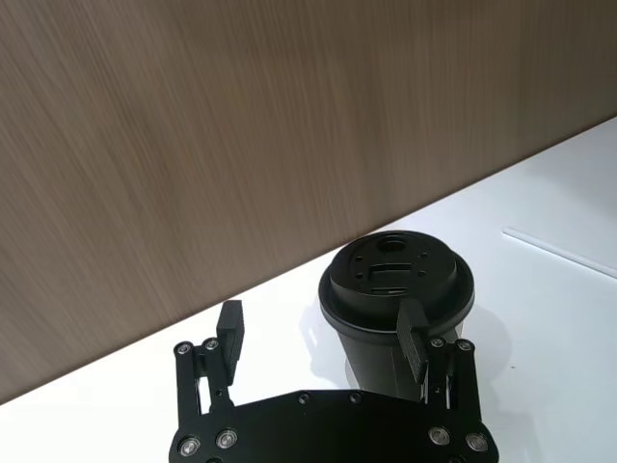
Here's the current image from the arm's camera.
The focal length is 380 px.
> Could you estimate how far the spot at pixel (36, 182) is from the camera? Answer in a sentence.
The camera sees the spot at pixel (36, 182) at a depth of 280 mm.
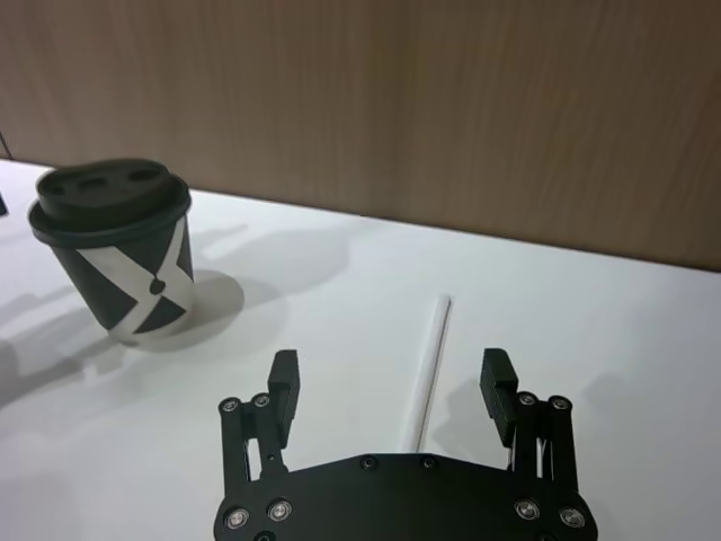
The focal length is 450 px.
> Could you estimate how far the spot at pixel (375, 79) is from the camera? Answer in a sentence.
The camera sees the spot at pixel (375, 79) at a depth of 347 mm.
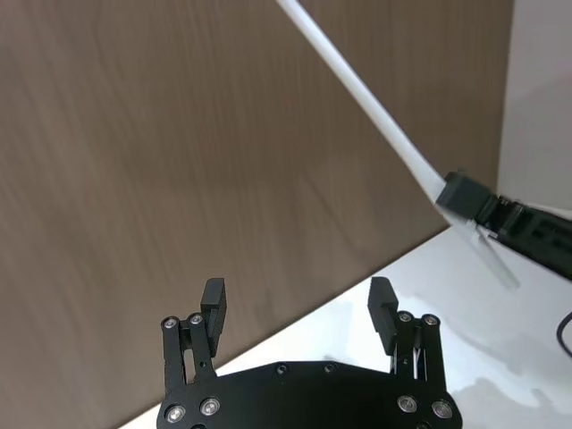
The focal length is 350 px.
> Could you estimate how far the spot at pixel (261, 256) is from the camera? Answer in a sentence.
The camera sees the spot at pixel (261, 256) at a depth of 401 mm.
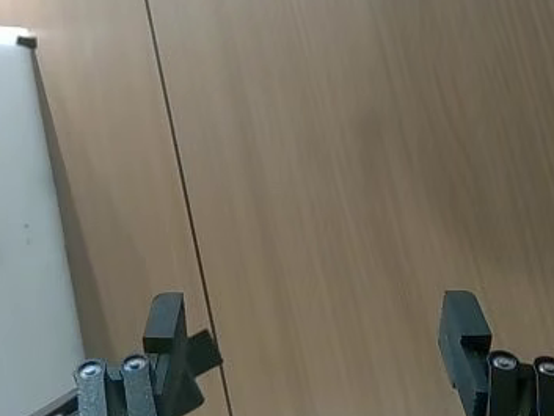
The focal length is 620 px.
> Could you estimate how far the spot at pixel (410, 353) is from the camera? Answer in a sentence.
The camera sees the spot at pixel (410, 353) at a depth of 411 mm.
